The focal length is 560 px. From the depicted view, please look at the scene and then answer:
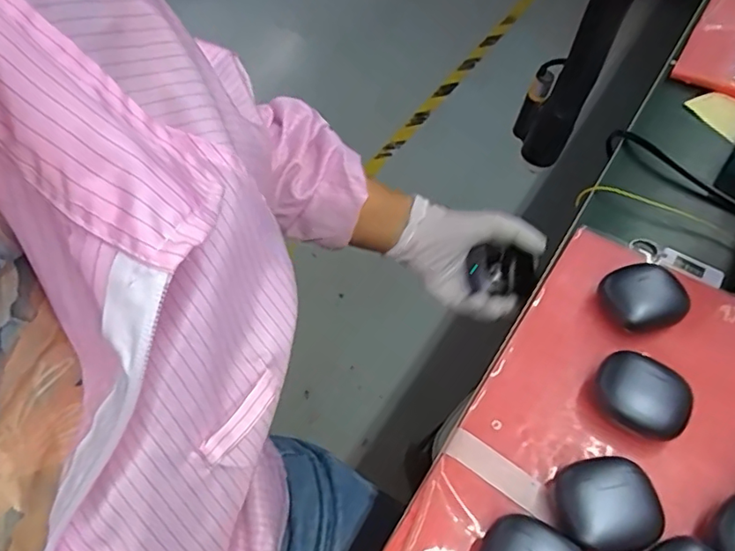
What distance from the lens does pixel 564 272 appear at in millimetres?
440

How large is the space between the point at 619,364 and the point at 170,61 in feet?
1.028

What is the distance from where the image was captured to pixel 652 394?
1.138 ft

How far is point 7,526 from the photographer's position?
0.650 ft

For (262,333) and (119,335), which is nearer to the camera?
(119,335)

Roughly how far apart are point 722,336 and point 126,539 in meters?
0.390

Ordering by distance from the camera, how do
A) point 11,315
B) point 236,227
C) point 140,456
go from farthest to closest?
1. point 236,227
2. point 140,456
3. point 11,315

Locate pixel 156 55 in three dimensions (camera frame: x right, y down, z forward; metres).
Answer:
(-0.084, -0.088, 0.222)

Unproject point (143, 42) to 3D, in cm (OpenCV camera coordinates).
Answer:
(-8.7, -9.1, 21.7)

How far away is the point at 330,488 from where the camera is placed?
49.3cm

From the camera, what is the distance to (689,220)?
0.472 m

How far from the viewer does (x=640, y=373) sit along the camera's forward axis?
0.354 metres

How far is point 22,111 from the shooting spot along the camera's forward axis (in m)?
0.149

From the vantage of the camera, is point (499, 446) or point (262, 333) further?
point (499, 446)

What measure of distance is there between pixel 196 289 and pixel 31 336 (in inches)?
2.37

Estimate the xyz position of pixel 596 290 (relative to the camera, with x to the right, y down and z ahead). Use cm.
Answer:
(17.4, 1.1, 42.3)

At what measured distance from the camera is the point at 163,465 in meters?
0.220

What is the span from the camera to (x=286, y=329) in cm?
26.2

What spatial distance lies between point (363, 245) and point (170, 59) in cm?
31.5

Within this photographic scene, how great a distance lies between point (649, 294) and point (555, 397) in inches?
4.02

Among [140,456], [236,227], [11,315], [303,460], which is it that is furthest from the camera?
[303,460]

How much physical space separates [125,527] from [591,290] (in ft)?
1.152

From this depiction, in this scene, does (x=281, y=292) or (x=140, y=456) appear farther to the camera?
(x=281, y=292)
